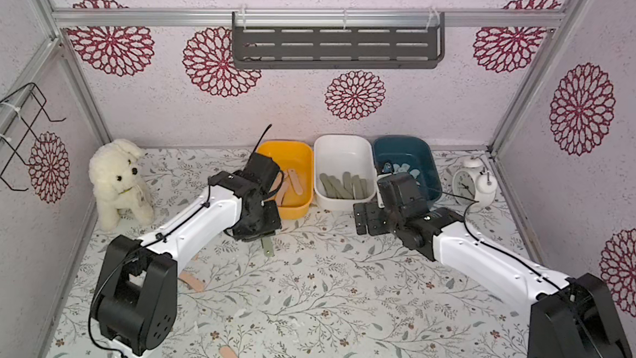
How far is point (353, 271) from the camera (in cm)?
98.4
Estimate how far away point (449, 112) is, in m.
1.19
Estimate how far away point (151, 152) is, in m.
1.23
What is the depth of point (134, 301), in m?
0.52
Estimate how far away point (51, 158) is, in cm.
98.2
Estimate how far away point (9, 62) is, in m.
0.83
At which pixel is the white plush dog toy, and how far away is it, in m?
(120, 192), 0.963 m
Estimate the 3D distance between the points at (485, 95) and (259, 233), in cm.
77.2
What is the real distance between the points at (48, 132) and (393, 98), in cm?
89.9
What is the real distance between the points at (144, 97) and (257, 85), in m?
0.32
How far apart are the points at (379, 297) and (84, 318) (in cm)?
66.6
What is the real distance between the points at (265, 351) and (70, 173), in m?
0.68
